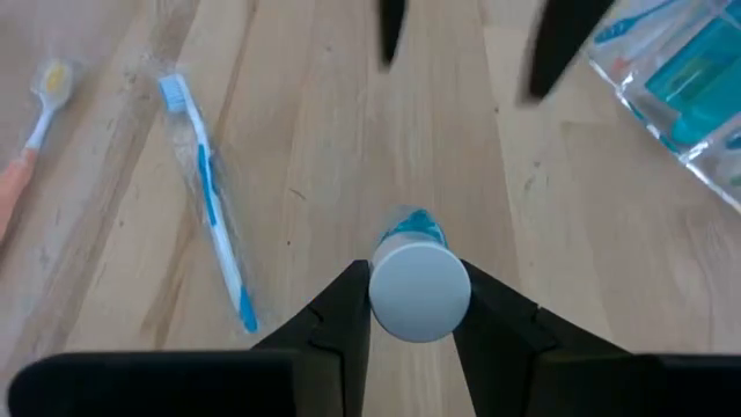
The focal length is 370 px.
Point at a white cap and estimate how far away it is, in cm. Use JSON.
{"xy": [420, 283], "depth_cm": 8.6}
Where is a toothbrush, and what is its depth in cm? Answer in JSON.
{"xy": [174, 86], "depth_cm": 25.1}
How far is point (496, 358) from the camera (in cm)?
7.1
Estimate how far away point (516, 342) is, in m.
0.063
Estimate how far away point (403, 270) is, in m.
0.086
